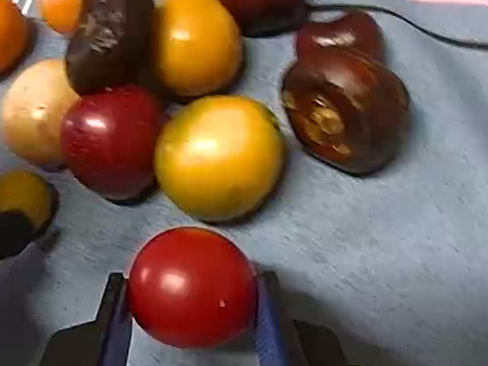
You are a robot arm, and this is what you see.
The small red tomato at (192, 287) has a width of 3 centimeters.
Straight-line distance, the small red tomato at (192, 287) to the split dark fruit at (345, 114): 7 centimeters.
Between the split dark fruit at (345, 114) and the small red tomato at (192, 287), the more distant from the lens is the split dark fruit.
